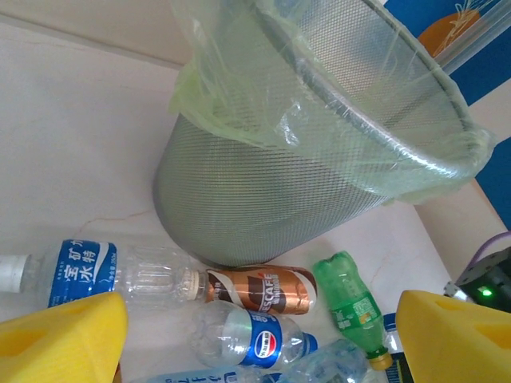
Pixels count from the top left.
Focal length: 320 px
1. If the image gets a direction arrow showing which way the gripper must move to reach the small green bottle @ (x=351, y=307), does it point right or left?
right
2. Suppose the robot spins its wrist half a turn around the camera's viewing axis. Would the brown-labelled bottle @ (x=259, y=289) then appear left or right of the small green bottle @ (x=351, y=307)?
right
